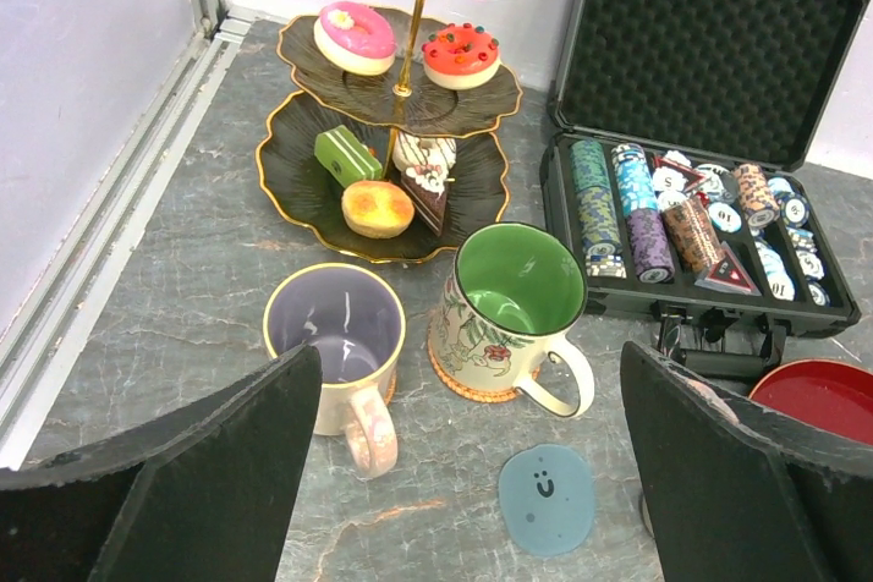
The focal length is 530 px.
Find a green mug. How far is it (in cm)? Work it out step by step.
Location: (511, 303)
Edges: (504, 400), (535, 227)
Apparent size = sqrt((535 - 504)^2 + (400 - 227)^2) = 176 px
Real size: about 15.2 cm
Depth = focal length * real size / apparent size = 530 * 15.2 / 176 = 45.8 cm
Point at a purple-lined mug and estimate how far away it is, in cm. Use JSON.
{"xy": [335, 312], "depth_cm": 38.4}
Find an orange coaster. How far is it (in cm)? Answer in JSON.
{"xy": [483, 397], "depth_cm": 45.3}
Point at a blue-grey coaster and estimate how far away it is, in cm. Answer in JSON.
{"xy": [548, 499], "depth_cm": 42.5}
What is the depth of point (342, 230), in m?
0.49
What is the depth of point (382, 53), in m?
0.44
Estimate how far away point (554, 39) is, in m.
0.66
